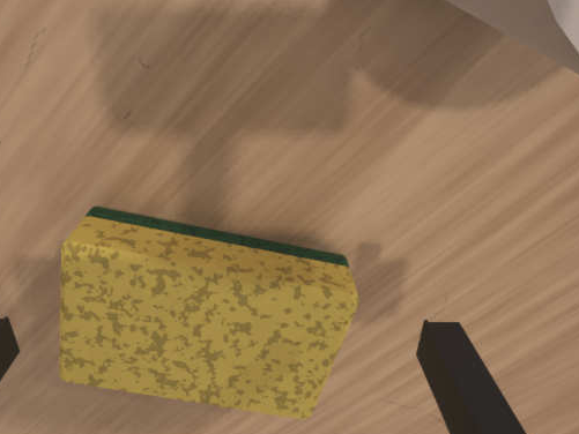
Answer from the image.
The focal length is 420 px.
range the sponge at (200, 314) to pixel (413, 88) = 3.8 inches.
distance from camera to pixel (413, 88) = 5.1 inches.
estimated depth of the sponge at (200, 314) = 5.3 inches.
pixel (474, 102) z distance from camera = 5.2 inches.
pixel (74, 417) depth from viewpoint = 7.6 inches.
